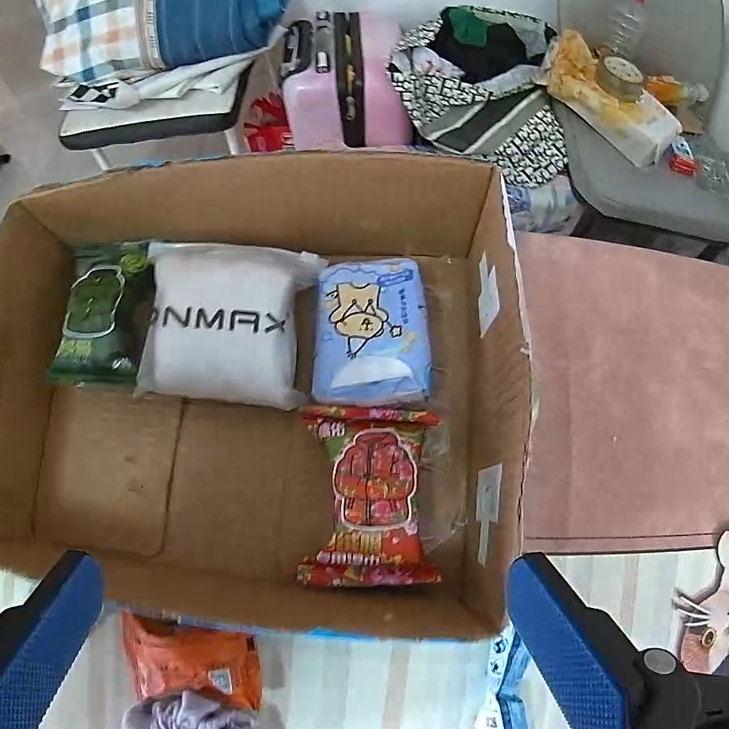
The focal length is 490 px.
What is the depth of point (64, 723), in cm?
31.0
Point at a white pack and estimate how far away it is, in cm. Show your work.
Location: (223, 330)
Edges: (154, 314), (295, 331)
Size in pixels = sqrt((295 - 154)^2 + (331 - 314)^2) = 142 px
Physical size ≈ 9.1 cm
Distance from the camera = focal length * physical size / size in pixels = 490 * 9.1 / 142 = 31.4 cm
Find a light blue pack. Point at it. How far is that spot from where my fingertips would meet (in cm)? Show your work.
Where the fingertips would meet: at (306, 549), depth ≈ 12.9 cm
Light blue pack: at (373, 334), depth ≈ 29.3 cm
Forward = object depth - fingertip depth = 29.3 - 12.9 = 16.4 cm
Right of the fingertips ≈ 4.3 cm
Down from the fingertips ≈ -8.5 cm
Straight-line distance = sqrt(forward^2 + right^2 + down^2) = sqrt(16.4^2 + 4.3^2 + (-8.5)^2) = 19.0 cm
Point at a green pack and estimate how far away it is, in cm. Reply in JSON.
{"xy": [96, 314], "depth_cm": 31.3}
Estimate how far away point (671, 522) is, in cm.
27.6
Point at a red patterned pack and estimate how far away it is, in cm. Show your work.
Location: (370, 496)
Edges: (368, 409), (368, 587)
Size in pixels = 587 - 409 = 178 px
Physical size ≈ 10.5 cm
Distance from the camera = focal length * physical size / size in pixels = 490 * 10.5 / 178 = 28.9 cm
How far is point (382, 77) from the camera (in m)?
0.676
